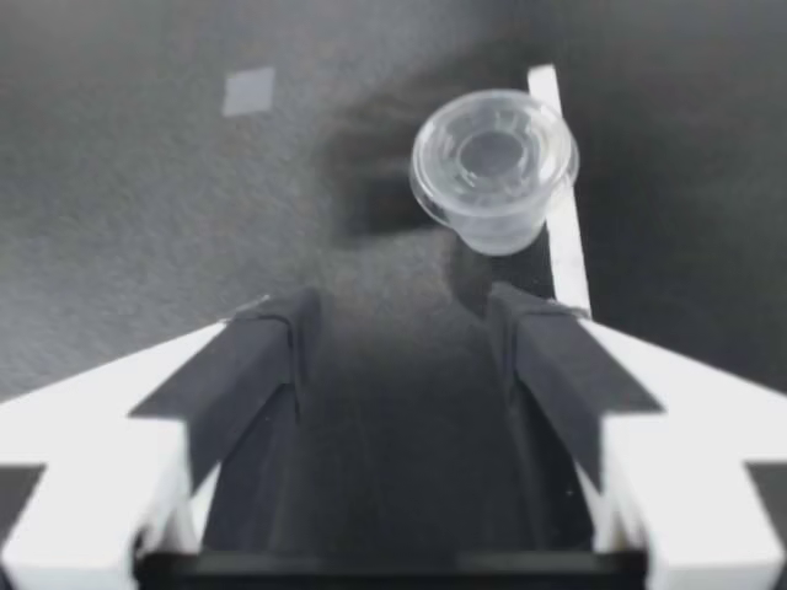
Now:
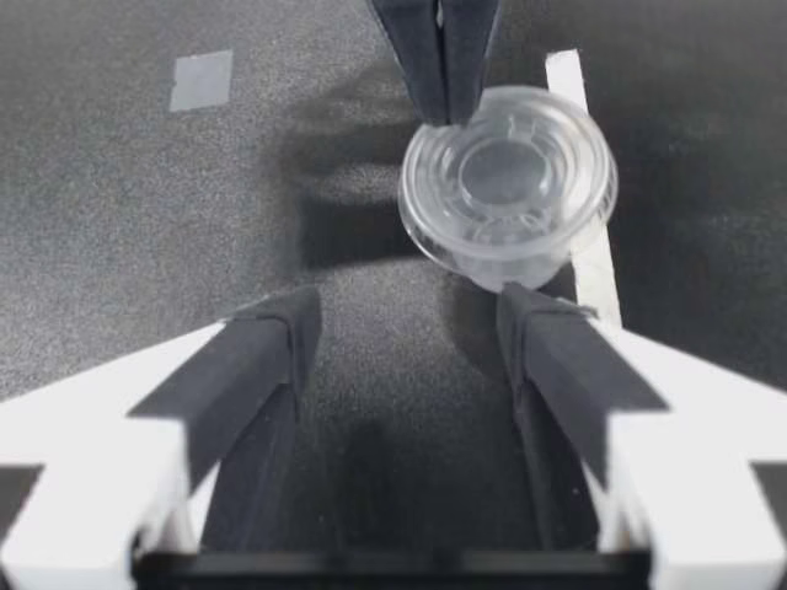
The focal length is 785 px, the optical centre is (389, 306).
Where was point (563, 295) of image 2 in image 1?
[543, 251]
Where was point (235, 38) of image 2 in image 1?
[277, 59]
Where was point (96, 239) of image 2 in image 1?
[163, 216]
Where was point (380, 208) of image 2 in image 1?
[396, 188]
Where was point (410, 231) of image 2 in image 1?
[419, 200]
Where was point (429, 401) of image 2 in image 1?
[436, 332]
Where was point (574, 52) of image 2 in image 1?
[551, 65]
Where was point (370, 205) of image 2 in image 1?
[388, 186]
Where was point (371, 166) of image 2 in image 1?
[390, 152]
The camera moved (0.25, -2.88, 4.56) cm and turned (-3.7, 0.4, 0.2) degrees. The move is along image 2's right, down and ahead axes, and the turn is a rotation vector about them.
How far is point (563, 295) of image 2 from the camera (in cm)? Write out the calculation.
Same point in image 1: (543, 251)
Lens distortion: small
With the camera's turn undone = (543, 251) rotated by (3.7, -0.4, -0.2) degrees = (538, 199)
Shift in y = 199 - 295 = -96 px
Pixels from centre = 199 - 306 = -107 px
Depth = (focal length · move down - pixels from centre · move ahead) / shift = (785 · (-2.88) - (-107) · 4.56) / (-96) = (-2260.8 - (-487.92)) / (-96) = -1772.88 / (-96) = 18.5 cm
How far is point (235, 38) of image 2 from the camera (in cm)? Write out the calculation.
Same point in image 1: (277, 59)
Lens distortion: small
With the camera's turn undone = (277, 59) rotated by (3.7, -0.4, -0.2) degrees = (268, 2)
Shift in y = 2 - 38 = -36 px
Pixels from centre = 2 - 306 = -304 px
Depth = (focal length · move down - pixels from centre · move ahead) / shift = (785 · (-2.88) - (-304) · 4.56) / (-36) = (-2260.8 - (-1386.24)) / (-36) = -874.56 / (-36) = 24.3 cm
